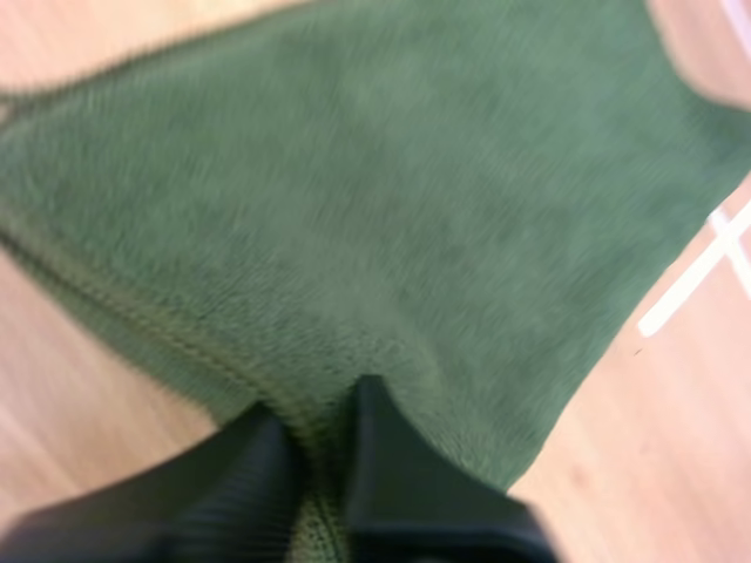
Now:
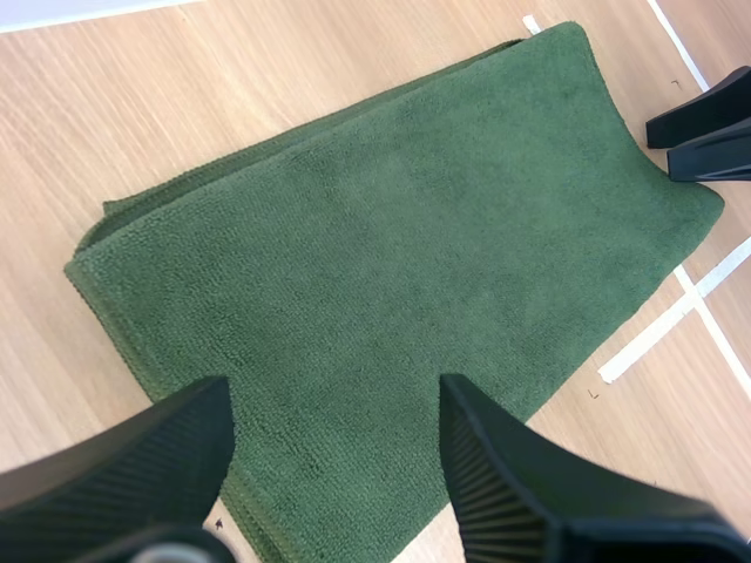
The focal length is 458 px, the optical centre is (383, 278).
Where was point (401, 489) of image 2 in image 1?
hidden
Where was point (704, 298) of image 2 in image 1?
[736, 240]
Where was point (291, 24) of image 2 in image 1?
out of view
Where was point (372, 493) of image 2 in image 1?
hidden
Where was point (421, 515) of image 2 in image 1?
hidden
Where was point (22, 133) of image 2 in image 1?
out of view
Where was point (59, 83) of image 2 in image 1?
out of view
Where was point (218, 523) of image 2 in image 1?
hidden
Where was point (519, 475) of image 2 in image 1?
on the gripper
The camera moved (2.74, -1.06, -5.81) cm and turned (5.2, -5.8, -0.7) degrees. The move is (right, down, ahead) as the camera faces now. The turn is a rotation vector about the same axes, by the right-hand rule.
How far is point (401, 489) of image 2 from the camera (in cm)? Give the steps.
Match in image 1: hidden, so can't triangulate
Depth by eye: about 21.7 cm
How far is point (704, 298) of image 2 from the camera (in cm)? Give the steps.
Match in image 1: (736, 240)
Lens distortion: small
Corrected for the turn = (736, 240) rotated by (-5.2, 5.8, 0.7) degrees = (815, 285)
Shift in x = 815 - 704 = 111 px
Pixels from centre = 815 - 383 = 432 px
Depth = (focal length * move right - pixels from centre * move ahead) / shift = (458 * 2.74 - 432 * (-5.81)) / 111 = (1254.92 - (-2509.92)) / 111 = 3764.84 / 111 = 33.9 cm
